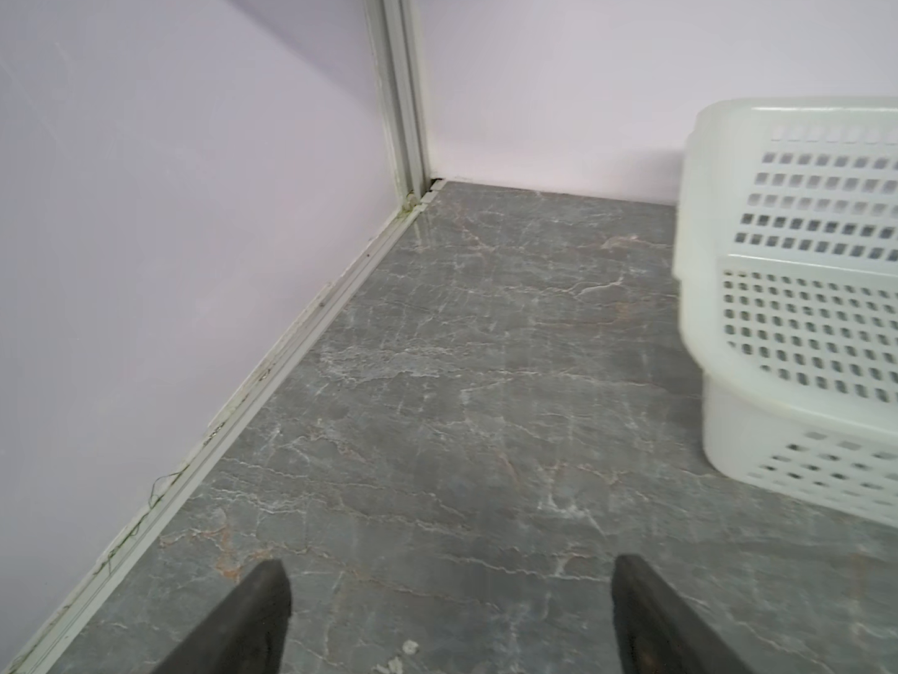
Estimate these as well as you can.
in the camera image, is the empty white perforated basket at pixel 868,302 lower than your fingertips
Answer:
No.
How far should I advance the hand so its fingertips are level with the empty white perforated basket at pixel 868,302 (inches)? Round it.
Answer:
8 in forward.
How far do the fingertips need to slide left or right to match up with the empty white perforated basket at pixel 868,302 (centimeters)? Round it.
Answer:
It's 30 cm to the right.
